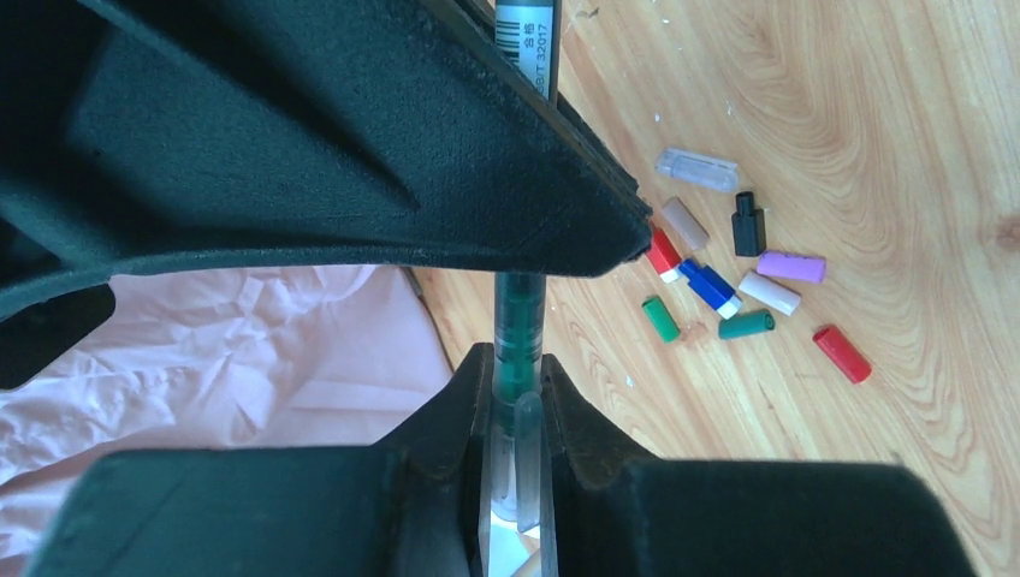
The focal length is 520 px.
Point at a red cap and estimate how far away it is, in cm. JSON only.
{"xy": [852, 363], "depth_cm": 26.5}
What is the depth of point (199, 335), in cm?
34.4
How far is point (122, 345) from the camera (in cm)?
30.8
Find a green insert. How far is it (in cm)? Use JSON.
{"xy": [653, 305], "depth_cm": 34.1}
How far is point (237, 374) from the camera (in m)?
0.416
